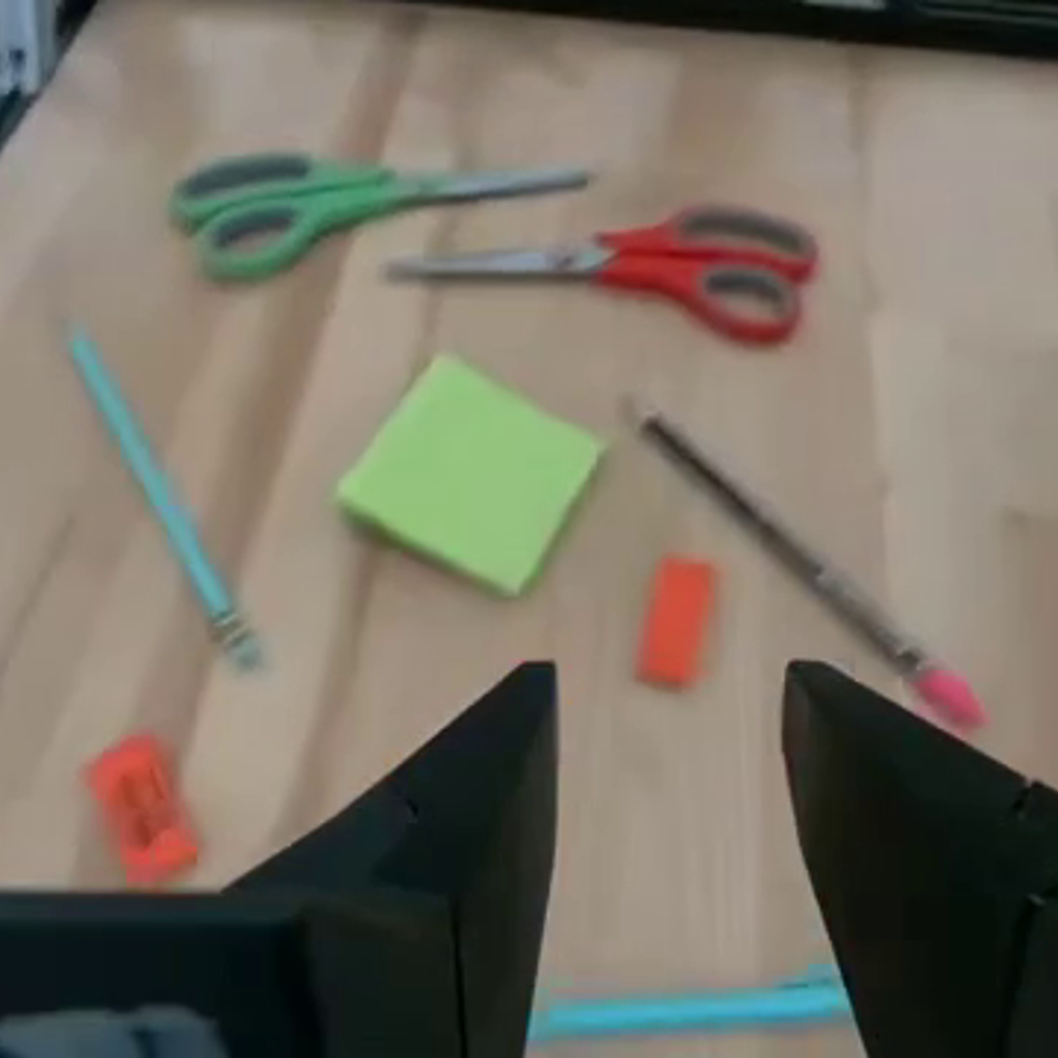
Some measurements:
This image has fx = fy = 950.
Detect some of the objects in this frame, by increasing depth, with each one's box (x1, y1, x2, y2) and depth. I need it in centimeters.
- blue pencil: [529, 970, 852, 1043], 27.4 cm
- orange eraser: [85, 735, 200, 885], 29.9 cm
- black pencil: [626, 397, 985, 729], 32.2 cm
- blue pencil: [71, 329, 262, 670], 32.9 cm
- orange eraser: [638, 555, 714, 688], 34.0 cm
- green sticky note pad: [338, 356, 602, 597], 35.3 cm
- red scissors: [388, 206, 817, 344], 42.2 cm
- green scissors: [170, 153, 591, 279], 42.9 cm

